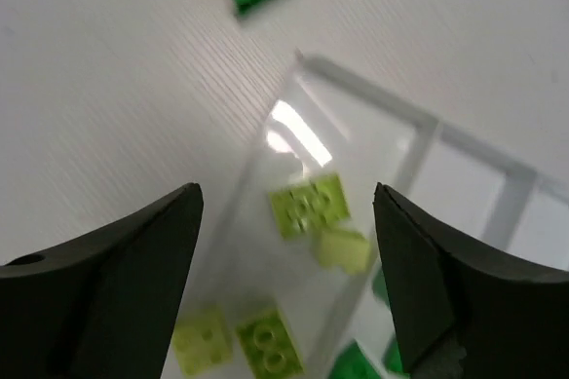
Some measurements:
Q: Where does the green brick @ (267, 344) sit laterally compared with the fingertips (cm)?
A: That's 1.6 cm left.
